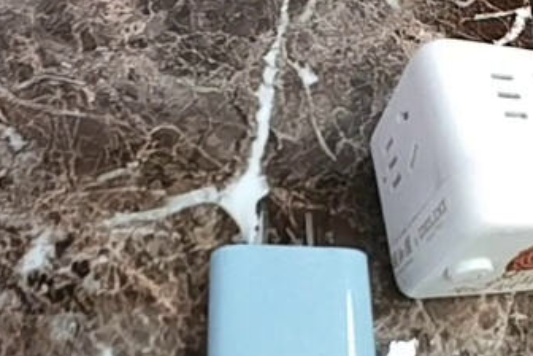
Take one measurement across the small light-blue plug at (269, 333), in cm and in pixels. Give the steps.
True size ≈ 4.0 cm
Edges: (208, 333), (373, 333)
Size in pixels = 373 - 208 = 165 px
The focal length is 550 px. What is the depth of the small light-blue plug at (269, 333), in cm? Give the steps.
Distance = focal length × true size / size in pixels = 550 × 4.0 / 165 = 13.3 cm
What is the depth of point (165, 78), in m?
0.187
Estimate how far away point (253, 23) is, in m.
0.205
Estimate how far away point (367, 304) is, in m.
0.136
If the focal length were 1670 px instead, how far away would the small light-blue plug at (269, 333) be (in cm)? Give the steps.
Distance = focal length × true size / size in pixels = 1670 × 4.0 / 165 = 40.5 cm
